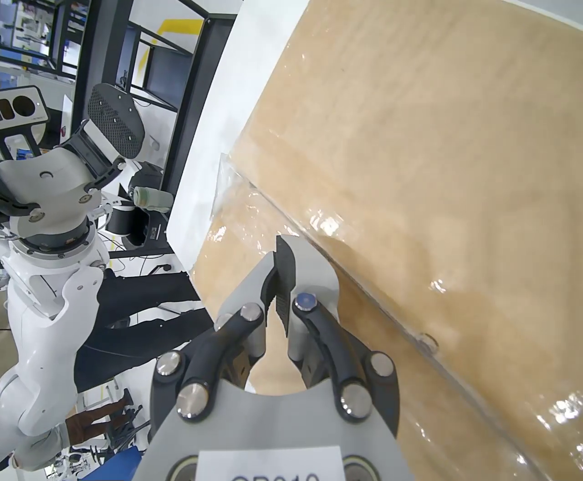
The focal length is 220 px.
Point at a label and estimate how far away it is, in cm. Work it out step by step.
Pixel: (306, 463)
Opposite edges: (197, 463), (342, 463)
Size in the image = 342 - 197 = 145 px
True size ~ 3.3 cm
Depth = focal length * true size / size in the image = 220 * 3.3 / 145 = 5.0 cm
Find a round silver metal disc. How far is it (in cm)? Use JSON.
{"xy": [169, 361], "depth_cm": 7.0}
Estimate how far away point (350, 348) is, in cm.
7.0
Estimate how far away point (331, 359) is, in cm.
6.7
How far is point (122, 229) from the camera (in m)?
1.183
